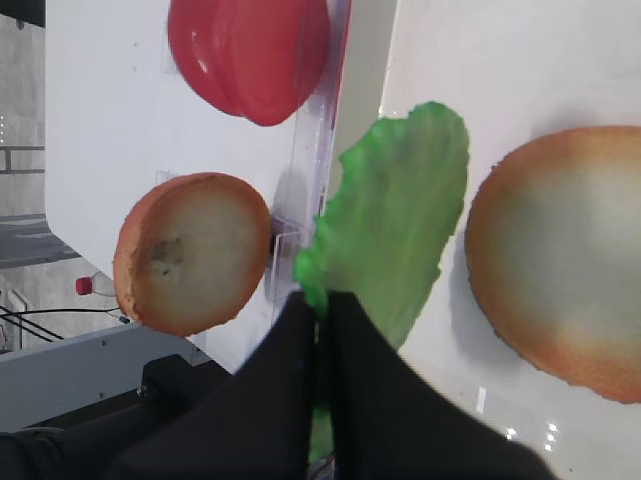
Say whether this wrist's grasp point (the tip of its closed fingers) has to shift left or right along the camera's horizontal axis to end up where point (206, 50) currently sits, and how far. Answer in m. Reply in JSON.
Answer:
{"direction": "left", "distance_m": 0.049}

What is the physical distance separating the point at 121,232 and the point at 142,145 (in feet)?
0.640

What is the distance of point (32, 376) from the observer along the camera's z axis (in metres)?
0.746

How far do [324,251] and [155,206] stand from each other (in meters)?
0.153

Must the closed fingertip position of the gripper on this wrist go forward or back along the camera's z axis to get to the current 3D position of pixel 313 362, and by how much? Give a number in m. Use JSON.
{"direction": "back", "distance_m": 0.018}

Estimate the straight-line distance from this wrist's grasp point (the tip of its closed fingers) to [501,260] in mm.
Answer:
100

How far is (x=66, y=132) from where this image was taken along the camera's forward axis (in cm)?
52.5

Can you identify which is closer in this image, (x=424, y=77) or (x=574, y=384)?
(x=574, y=384)

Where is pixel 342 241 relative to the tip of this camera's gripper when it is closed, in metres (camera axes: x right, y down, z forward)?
(0.005, -0.021, 0.001)

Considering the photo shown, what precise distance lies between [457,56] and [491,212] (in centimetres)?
7.7

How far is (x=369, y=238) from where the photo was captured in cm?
13.3

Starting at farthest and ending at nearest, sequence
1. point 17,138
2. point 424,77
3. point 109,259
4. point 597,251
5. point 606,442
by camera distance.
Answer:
point 17,138
point 109,259
point 424,77
point 606,442
point 597,251

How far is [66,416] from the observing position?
803mm

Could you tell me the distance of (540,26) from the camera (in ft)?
0.647

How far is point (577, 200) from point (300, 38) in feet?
0.475

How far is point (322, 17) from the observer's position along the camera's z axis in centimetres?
24.9

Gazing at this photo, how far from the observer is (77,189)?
1.705 feet

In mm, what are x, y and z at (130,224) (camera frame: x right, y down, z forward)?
(-96, 0, 244)

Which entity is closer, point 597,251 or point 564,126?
point 597,251

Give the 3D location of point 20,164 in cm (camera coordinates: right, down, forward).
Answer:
(-170.6, -34.1, 277.9)

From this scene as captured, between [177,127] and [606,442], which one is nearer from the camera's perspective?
[606,442]

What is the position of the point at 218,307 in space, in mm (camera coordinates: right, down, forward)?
(-60, 48, 282)

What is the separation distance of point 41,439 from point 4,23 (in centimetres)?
322.3

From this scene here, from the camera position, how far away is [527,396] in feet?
0.697

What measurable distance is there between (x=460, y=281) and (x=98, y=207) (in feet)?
1.279

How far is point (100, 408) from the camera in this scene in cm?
83.4

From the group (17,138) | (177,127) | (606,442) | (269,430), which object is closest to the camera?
(269,430)
